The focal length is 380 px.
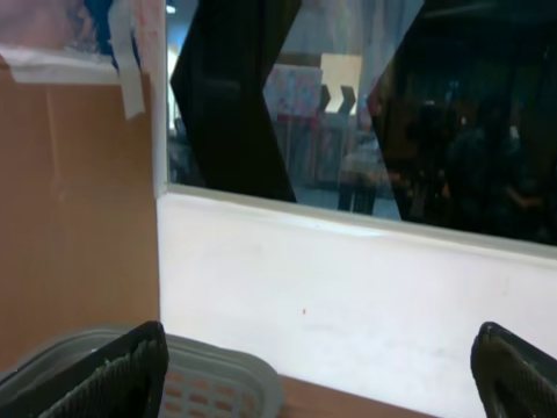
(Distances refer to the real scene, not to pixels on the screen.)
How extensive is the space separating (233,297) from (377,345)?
31.8cm

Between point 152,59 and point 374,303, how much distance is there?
2.085 feet

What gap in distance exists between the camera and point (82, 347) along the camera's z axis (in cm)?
50.4

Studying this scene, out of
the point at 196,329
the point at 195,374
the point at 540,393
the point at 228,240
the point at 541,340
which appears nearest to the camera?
the point at 540,393

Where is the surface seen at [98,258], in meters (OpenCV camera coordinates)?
(-0.318, 0.088, 0.702)

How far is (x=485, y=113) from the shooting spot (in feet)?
1.977

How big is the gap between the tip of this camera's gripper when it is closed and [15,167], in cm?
58.7

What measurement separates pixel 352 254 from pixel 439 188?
0.662 ft

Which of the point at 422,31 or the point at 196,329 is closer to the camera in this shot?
the point at 422,31

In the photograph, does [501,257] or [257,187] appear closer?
[501,257]

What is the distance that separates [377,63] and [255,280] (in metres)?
0.486

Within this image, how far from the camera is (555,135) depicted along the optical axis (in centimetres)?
57.2

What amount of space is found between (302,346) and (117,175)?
496 millimetres

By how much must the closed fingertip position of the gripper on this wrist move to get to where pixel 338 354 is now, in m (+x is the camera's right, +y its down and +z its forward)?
(0.115, 0.267, 0.674)

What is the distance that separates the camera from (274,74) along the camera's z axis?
0.719 meters

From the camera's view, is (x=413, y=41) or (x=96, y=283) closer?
(x=413, y=41)

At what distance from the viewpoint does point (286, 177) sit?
0.762m

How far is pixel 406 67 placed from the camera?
63.1cm

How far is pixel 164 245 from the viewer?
34.07 inches

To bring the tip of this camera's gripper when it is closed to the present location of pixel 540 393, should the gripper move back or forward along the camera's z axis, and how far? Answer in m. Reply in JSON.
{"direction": "back", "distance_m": 0.033}

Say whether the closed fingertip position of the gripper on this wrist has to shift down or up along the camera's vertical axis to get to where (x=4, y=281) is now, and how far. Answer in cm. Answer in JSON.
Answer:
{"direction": "down", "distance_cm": 6.6}

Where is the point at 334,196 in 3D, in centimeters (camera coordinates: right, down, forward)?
(11.2, -2.4, 73.6)

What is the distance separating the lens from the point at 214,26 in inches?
29.09

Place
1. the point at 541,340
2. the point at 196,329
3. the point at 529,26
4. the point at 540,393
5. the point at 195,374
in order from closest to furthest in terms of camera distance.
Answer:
the point at 540,393 < the point at 195,374 < the point at 529,26 < the point at 541,340 < the point at 196,329

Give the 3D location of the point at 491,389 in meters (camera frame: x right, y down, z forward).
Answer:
(0.048, 0.041, 0.080)

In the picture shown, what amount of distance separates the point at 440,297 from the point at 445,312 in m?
0.031

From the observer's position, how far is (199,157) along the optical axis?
82.6 centimetres
